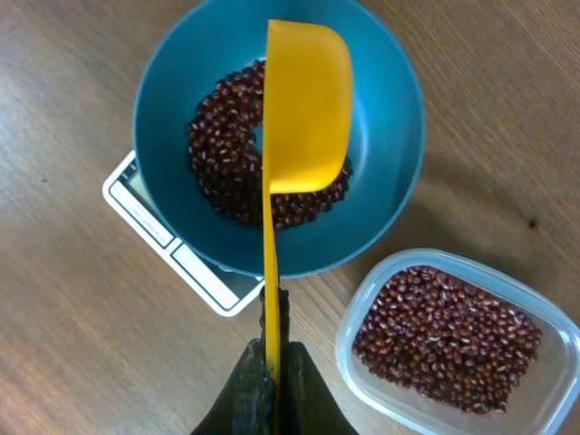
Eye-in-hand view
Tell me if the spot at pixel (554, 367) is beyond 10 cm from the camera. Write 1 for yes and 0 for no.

1

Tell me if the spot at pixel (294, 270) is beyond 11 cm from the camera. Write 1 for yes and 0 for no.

1

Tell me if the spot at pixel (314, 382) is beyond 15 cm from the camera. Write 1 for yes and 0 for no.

0

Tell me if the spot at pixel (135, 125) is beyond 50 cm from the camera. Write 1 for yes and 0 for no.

0

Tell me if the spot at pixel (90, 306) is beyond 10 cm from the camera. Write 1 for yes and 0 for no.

1

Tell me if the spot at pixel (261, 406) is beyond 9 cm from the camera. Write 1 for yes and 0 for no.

0

